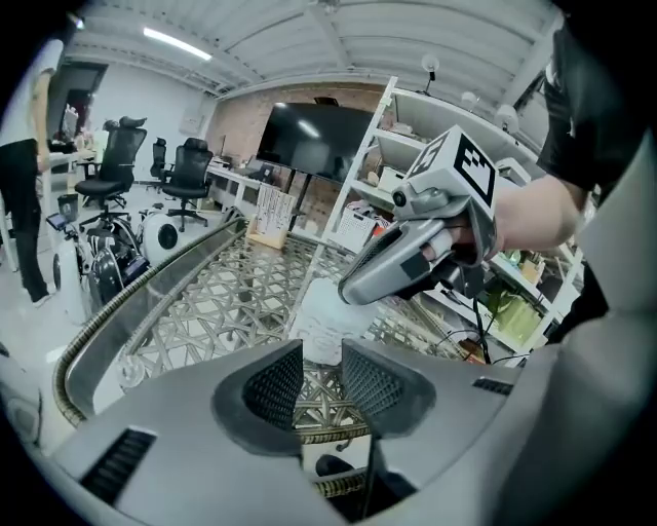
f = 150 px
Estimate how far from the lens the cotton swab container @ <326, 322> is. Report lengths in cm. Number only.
13.8
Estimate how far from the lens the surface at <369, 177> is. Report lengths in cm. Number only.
101.5
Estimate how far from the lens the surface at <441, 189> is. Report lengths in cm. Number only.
10.5
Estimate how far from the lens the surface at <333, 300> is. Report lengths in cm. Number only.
13.9
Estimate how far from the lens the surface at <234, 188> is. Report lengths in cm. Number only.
244.0
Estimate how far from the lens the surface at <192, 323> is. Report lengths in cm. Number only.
14.6
